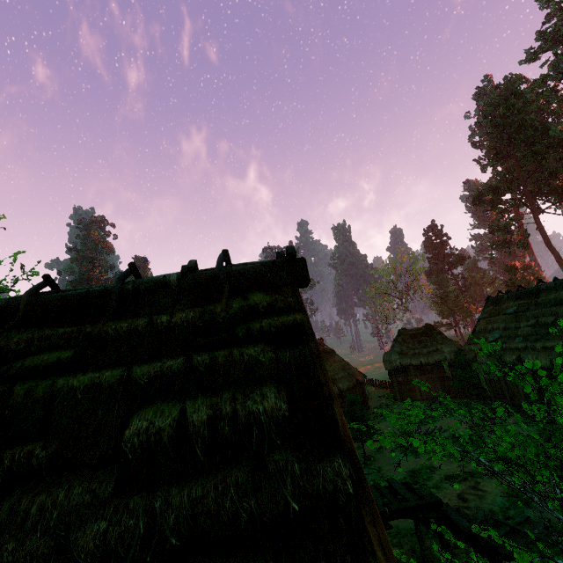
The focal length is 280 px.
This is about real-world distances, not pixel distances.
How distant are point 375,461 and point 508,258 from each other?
74.8 m

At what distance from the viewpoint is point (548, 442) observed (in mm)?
3756

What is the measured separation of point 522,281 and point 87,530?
6007cm

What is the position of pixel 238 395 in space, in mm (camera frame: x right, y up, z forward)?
(-467, -1246, 3078)

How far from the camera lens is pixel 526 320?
19484 mm

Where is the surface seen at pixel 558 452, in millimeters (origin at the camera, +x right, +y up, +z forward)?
(3536, -2187, 3598)

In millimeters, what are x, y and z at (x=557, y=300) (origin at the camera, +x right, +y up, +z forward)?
(17772, -1219, 18141)

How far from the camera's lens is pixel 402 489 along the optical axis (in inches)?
274

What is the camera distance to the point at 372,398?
30812mm

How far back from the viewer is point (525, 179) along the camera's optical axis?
135 ft

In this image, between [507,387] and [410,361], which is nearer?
[507,387]

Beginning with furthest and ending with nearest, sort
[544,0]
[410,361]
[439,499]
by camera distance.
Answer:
[544,0] > [410,361] > [439,499]

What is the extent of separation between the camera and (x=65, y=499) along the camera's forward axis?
2.39 metres

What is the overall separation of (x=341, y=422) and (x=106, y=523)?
2.17 meters

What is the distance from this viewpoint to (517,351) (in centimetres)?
1847

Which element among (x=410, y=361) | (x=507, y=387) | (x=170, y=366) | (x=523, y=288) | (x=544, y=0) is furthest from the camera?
(x=544, y=0)

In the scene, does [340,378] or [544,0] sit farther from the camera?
[544,0]

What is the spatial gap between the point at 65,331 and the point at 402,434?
585 cm

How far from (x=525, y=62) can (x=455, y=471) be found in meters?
73.2

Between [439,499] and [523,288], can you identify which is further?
[523,288]

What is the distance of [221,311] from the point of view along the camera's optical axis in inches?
175

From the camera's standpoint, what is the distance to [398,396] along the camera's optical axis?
26.2 metres

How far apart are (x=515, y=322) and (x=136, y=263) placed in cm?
7349
